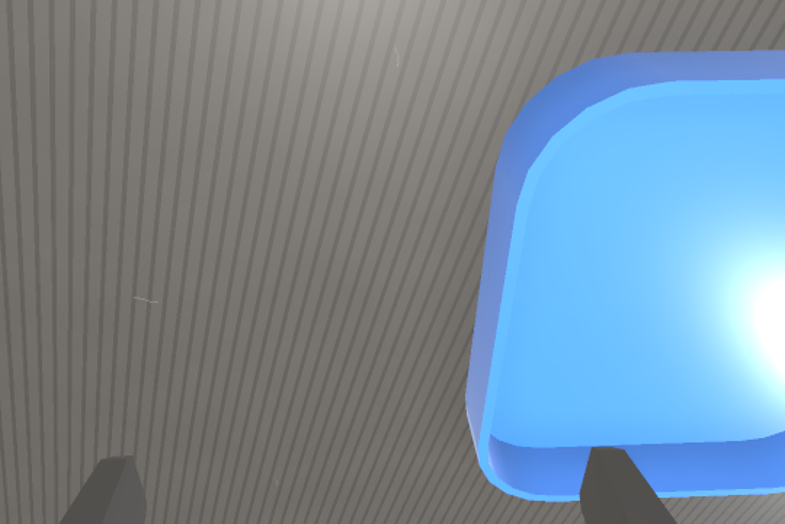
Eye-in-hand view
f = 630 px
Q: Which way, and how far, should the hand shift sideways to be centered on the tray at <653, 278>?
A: 0.195 m to the right
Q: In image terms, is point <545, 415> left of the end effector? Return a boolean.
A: false
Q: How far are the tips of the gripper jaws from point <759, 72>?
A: roughly 0.307 m
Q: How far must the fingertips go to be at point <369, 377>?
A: roughly 0.359 m
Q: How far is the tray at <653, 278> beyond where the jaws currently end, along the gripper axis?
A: roughly 0.274 m
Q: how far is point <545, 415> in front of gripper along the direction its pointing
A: roughly 0.275 m
